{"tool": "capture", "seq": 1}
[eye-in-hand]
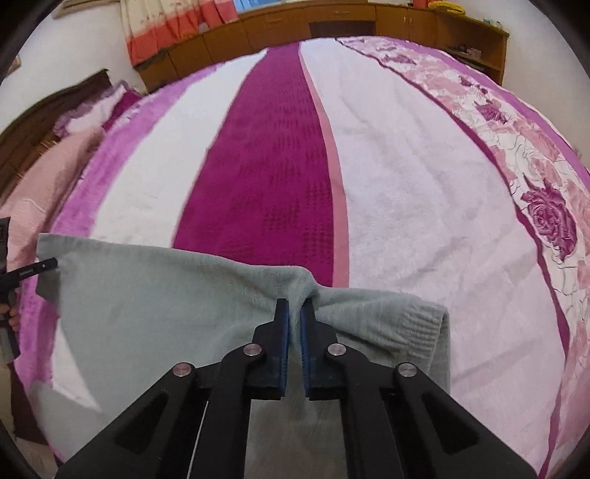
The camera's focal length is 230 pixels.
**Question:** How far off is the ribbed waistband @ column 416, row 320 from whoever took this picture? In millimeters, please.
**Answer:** 112 millimeters.

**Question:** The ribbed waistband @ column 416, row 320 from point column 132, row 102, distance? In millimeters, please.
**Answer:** 1816 millimeters.

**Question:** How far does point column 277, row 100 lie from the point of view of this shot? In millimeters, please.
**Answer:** 366 millimeters.

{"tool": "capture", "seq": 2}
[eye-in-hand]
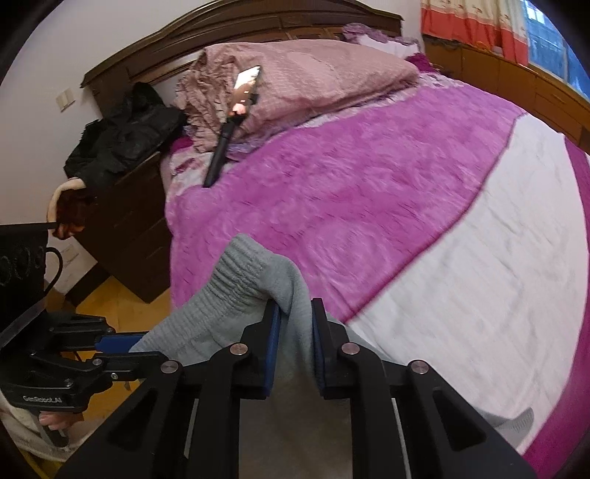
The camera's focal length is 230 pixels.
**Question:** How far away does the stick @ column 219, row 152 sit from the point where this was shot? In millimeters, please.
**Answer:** 431 millimeters.

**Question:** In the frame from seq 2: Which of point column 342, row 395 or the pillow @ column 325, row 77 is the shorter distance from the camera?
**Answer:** Point column 342, row 395.

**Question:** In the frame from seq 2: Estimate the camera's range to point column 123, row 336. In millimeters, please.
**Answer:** 120 millimeters.

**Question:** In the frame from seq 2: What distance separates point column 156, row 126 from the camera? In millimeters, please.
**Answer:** 563 millimeters.

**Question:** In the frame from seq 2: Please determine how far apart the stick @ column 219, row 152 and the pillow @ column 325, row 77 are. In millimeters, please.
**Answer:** 360 millimeters.

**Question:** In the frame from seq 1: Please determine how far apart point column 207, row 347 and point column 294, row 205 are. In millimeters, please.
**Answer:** 145 millimeters.

